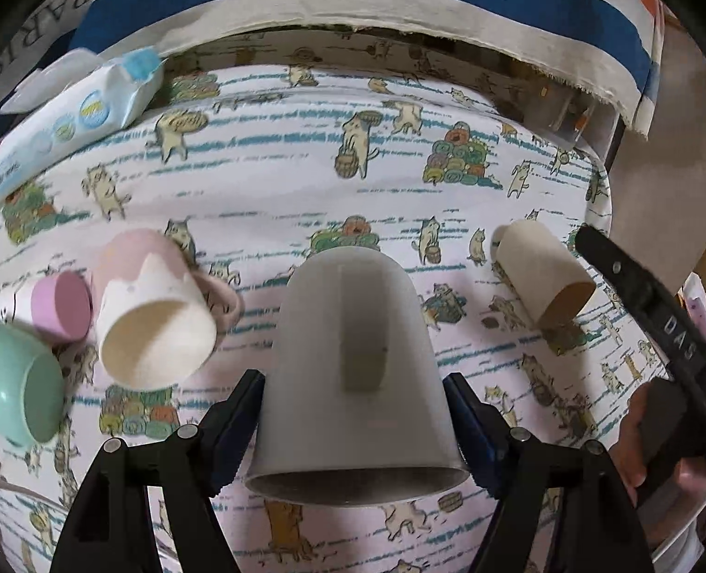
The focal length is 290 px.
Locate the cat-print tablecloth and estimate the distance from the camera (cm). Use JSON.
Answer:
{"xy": [306, 185], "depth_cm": 20.9}

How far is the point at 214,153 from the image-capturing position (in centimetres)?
16.7

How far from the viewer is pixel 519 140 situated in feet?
0.751

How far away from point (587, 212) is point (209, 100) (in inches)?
20.52

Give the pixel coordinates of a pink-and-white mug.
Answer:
[153, 310]

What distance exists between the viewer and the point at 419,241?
0.288m

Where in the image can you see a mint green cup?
(18, 384)

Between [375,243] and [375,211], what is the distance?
37 mm

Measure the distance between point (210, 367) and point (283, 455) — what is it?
143 millimetres

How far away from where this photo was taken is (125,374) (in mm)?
137

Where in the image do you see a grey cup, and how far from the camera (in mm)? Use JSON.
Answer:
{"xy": [353, 361], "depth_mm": 86}

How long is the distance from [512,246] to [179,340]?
0.328 m

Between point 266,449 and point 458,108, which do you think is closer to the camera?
point 266,449

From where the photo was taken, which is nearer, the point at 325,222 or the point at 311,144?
the point at 311,144

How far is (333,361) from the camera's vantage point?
89 mm

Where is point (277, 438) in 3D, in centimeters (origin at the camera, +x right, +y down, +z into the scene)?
(-2.3, 4.5, 7.5)

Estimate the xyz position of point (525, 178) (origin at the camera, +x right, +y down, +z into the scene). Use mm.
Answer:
(199, -128, 270)

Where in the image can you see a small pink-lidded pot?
(60, 305)

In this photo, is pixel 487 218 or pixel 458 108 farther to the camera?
pixel 487 218

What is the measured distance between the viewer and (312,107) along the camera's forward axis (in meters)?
0.168

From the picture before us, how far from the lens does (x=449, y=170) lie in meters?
0.237

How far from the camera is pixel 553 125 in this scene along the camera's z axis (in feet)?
0.749
